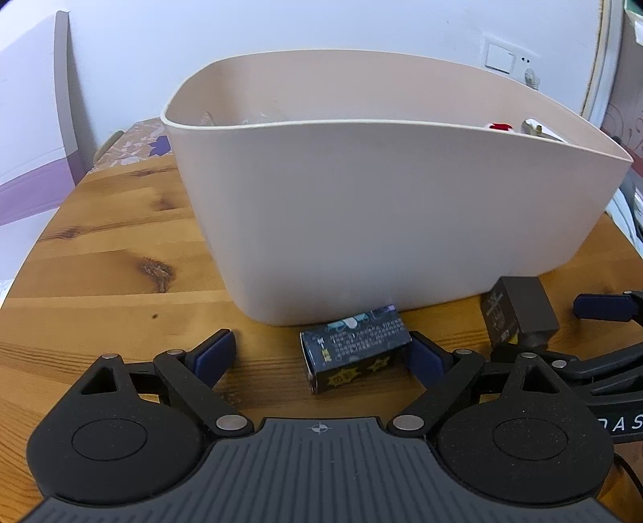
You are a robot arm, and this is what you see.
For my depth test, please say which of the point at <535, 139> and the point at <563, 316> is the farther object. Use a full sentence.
Of the pair the point at <535, 139> and the point at <563, 316>, the one farther out is the point at <563, 316>.
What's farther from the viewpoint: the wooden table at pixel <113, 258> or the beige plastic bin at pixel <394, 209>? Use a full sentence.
Of the wooden table at pixel <113, 258> and the beige plastic bin at pixel <394, 209>, the more distant from the viewpoint is the wooden table.
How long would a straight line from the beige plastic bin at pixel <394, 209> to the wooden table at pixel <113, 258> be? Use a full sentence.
The beige plastic bin at pixel <394, 209> and the wooden table at pixel <113, 258> sit about 22.1 cm from each other.
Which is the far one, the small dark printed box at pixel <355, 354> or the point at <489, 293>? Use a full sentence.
Between the small dark printed box at pixel <355, 354> and the point at <489, 293>, the greater distance from the camera belongs to the point at <489, 293>.
